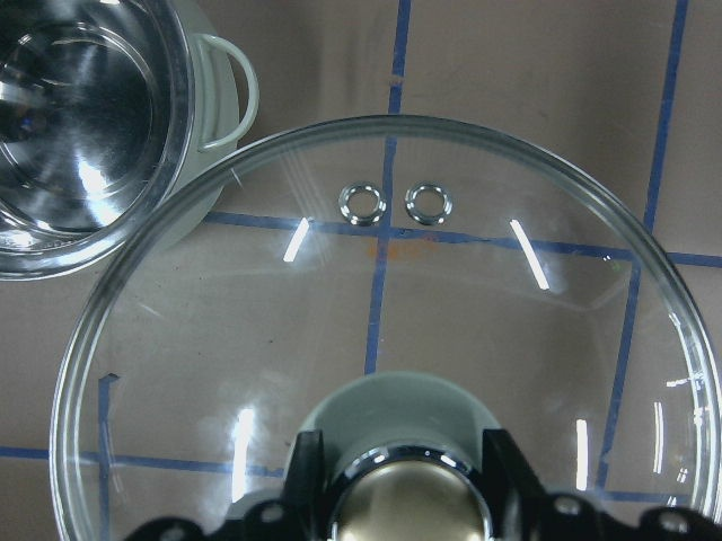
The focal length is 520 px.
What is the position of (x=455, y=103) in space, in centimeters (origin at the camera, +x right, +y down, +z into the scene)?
(7.5, -14.1, 44.9)

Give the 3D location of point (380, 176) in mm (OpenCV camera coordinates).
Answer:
(10, -73, 417)

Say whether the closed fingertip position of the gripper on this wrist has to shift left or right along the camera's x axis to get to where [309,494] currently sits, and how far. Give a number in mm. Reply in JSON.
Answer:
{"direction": "left", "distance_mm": 24}

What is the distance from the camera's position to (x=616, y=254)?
463 millimetres

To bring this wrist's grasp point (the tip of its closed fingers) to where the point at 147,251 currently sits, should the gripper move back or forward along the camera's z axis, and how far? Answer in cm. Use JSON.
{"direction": "forward", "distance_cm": 4.1}

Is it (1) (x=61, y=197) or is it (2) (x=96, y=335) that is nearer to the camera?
(2) (x=96, y=335)

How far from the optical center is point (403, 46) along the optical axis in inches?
17.36

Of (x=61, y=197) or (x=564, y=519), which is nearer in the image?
(x=564, y=519)

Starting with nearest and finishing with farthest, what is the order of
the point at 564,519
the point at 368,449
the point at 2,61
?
the point at 564,519 → the point at 368,449 → the point at 2,61

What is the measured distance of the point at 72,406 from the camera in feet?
0.612

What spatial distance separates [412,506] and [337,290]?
34.8cm

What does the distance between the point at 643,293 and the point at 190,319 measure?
409 millimetres

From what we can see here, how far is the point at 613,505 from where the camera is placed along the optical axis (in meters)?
0.495

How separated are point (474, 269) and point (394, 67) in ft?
0.621

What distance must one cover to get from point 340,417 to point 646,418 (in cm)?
44.1

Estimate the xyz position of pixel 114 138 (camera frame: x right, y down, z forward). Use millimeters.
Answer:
(-198, -101, 408)

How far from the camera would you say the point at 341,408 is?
15.5 cm

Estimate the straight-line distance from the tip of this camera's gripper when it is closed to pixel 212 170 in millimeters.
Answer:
127

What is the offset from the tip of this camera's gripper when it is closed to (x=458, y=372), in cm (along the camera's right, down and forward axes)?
(7.3, 3.8, 32.5)

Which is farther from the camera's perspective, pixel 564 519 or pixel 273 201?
pixel 273 201

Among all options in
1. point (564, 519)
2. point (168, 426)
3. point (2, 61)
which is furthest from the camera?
point (168, 426)

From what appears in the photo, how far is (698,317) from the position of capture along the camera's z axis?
0.193 meters

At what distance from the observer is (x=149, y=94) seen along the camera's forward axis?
0.404 metres

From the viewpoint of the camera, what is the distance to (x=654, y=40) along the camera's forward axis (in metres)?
0.443

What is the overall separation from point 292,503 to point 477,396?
15.65 inches

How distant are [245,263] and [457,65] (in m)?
0.252

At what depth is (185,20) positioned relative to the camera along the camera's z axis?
1.053 ft
